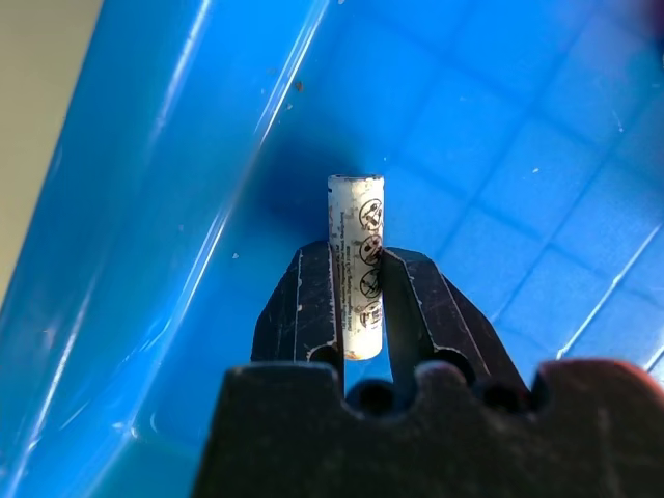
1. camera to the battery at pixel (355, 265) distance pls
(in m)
0.112 m
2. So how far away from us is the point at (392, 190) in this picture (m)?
0.121 m
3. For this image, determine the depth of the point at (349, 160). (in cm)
11.6 cm
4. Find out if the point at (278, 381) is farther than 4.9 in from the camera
no
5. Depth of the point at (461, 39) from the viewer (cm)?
11.2 cm
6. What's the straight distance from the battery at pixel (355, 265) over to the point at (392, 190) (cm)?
2.6 cm
